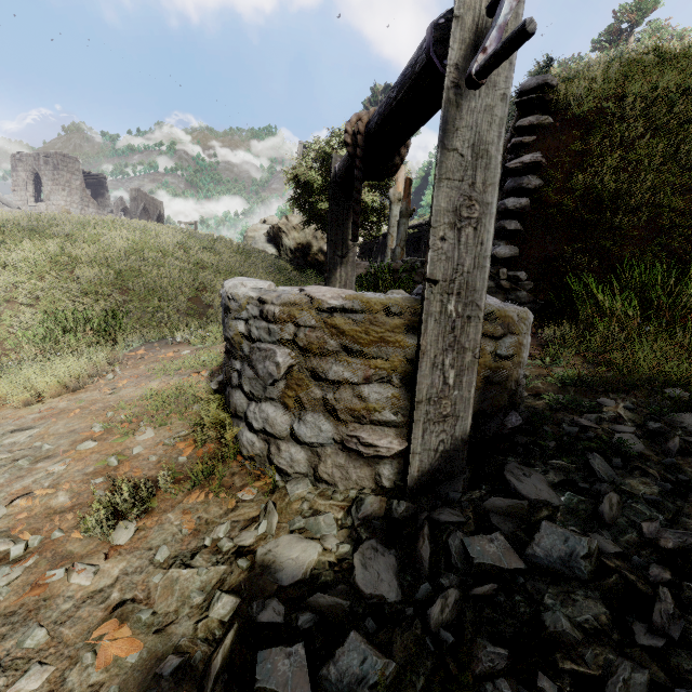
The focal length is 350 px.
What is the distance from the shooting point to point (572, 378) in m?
2.39

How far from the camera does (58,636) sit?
3.59ft

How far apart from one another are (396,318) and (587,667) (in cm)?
118

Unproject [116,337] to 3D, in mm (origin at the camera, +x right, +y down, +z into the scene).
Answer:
(-4054, -143, 6105)

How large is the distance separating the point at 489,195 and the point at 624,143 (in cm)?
413

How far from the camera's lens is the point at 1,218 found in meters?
8.36

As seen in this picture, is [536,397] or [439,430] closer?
[439,430]

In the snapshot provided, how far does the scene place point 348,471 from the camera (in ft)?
5.23

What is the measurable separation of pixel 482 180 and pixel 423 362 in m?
0.77

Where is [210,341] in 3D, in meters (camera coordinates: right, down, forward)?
(-1.84, -0.07, 4.68)

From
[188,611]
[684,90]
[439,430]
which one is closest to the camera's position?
[188,611]

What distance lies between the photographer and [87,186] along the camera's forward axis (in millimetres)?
36281

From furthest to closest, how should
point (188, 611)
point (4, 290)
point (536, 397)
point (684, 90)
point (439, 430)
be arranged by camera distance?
point (4, 290), point (684, 90), point (536, 397), point (439, 430), point (188, 611)

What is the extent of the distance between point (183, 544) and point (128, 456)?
925mm

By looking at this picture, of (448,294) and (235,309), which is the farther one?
(235,309)

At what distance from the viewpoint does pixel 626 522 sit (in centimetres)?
131

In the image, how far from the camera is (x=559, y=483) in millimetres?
1535

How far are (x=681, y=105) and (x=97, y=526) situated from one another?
20.7ft

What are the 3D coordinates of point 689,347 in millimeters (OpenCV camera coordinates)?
(2634, 12, 2654)

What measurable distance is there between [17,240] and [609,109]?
11.1 metres

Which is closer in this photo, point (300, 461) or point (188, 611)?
point (188, 611)

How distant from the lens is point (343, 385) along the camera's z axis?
1.51 m

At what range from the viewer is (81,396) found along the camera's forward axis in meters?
3.32
